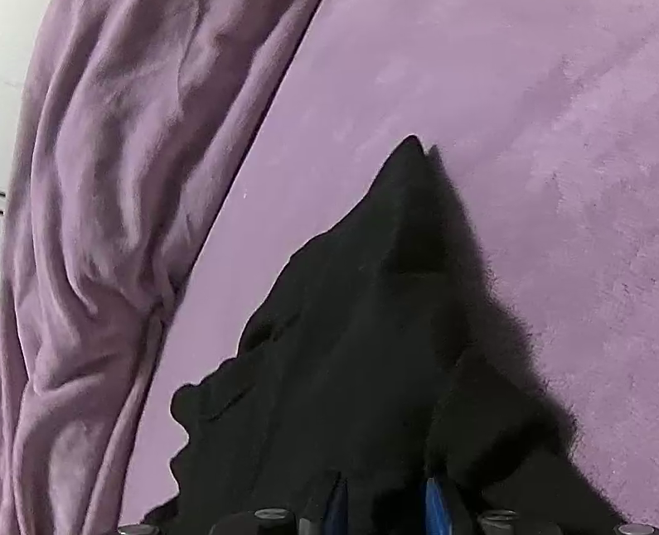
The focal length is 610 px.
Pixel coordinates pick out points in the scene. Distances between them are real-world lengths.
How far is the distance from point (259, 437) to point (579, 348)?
0.15 meters

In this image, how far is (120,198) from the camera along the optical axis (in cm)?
52.3

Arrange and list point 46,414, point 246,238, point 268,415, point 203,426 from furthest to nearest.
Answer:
point 46,414 > point 246,238 > point 203,426 > point 268,415

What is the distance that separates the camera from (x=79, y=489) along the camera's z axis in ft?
1.95

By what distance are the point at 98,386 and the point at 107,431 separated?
0.05 m

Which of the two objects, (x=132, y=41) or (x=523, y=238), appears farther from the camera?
(x=132, y=41)

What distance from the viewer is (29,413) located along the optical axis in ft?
1.92

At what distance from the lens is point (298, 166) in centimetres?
36.6

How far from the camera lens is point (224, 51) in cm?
46.7

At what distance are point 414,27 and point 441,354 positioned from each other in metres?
0.20

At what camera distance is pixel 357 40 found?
0.34 meters

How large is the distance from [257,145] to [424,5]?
0.22m

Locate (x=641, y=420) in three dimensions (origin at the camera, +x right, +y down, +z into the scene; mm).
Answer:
(64, 31, 114)

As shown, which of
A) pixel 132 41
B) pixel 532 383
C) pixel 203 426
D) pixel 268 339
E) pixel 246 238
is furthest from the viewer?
pixel 132 41

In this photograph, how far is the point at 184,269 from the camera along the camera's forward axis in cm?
55.0

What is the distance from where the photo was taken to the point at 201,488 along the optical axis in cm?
30.2

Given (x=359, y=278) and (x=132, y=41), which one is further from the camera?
(x=132, y=41)

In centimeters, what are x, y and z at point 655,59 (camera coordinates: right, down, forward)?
(8.3, -5.7, 14.0)

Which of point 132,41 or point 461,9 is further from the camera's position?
point 132,41

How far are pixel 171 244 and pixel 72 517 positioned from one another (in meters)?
0.33

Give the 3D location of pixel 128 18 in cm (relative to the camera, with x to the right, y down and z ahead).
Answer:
(-16.8, -21.0, 47.0)

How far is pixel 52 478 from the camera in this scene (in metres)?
0.60

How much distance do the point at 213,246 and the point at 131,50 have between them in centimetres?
18.5
